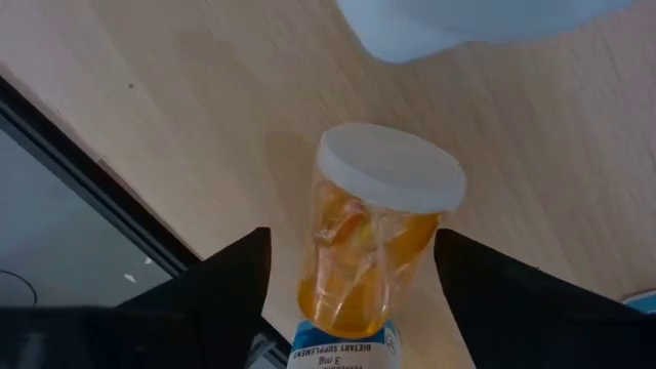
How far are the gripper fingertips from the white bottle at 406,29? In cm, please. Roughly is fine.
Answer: 7 cm
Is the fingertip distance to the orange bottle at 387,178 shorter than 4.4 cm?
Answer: Yep
